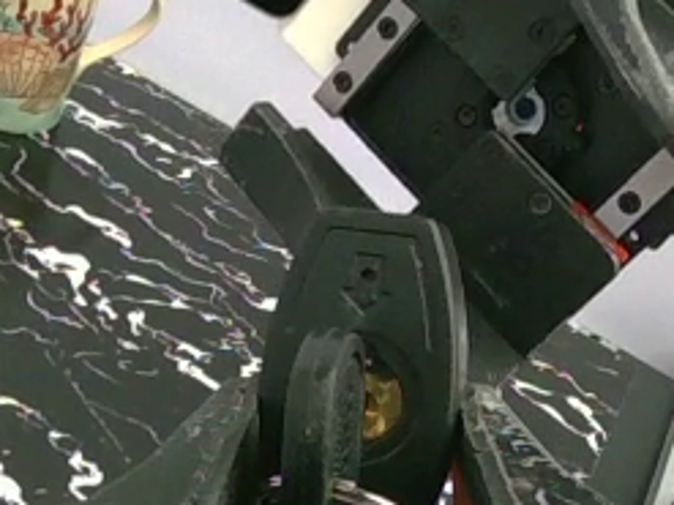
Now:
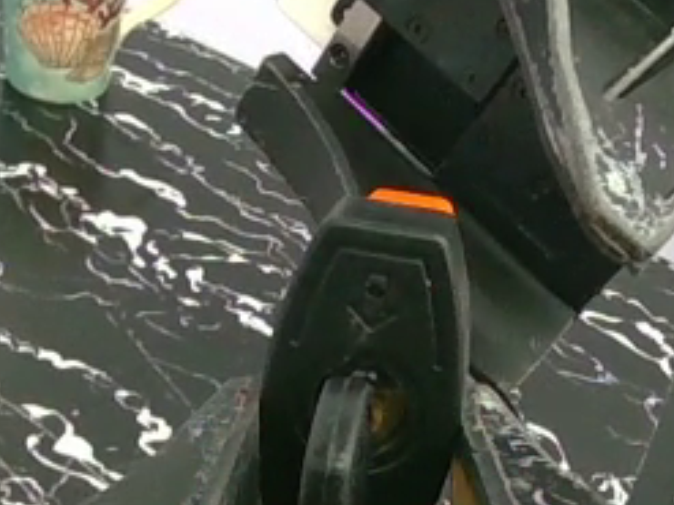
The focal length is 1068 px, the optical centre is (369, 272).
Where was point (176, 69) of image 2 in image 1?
[129, 107]
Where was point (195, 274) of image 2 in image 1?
[136, 317]
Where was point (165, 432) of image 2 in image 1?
[95, 477]
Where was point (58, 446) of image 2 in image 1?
out of view
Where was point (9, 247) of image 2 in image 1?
out of view
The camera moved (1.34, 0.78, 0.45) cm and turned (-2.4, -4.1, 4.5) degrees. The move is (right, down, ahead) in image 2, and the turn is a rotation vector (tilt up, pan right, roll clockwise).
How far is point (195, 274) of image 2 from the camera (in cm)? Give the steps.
In image 1: (136, 317)
Lens distortion: small
Corrected for the turn = (136, 317) rotated by (2.4, 4.1, -4.5) degrees = (218, 287)
Shift in x = 218 − 195 = 23 px
Pixels from centre = 218 − 369 = -151 px
Depth = (focal length × move right − pixels from centre × move ahead) ÷ shift = (1068 × 1.34 − (-151) × 0.45) ÷ 23 = (1431.12 − (-67.95)) ÷ 23 = 1499.07 ÷ 23 = 65.2 cm
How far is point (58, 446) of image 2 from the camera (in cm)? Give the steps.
In image 1: out of view, so can't triangulate
Estimated depth ≈ 51.6 cm
